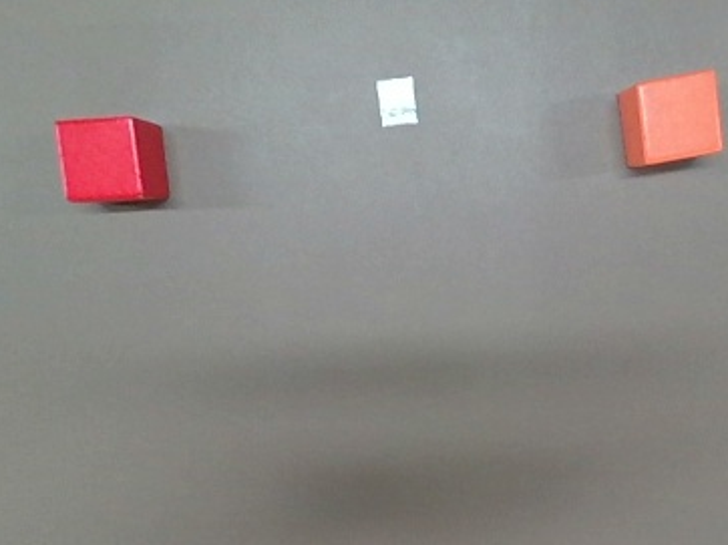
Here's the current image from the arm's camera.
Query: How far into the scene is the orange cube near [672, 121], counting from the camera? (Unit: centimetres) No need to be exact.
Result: 48 cm
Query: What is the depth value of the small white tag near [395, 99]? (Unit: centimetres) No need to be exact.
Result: 52 cm
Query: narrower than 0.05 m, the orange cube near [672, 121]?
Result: nope
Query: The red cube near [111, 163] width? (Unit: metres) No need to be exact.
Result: 0.06 m
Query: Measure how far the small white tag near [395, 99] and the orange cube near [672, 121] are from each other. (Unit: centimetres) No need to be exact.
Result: 18 cm
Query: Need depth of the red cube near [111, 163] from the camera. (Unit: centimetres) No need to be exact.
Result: 48 cm
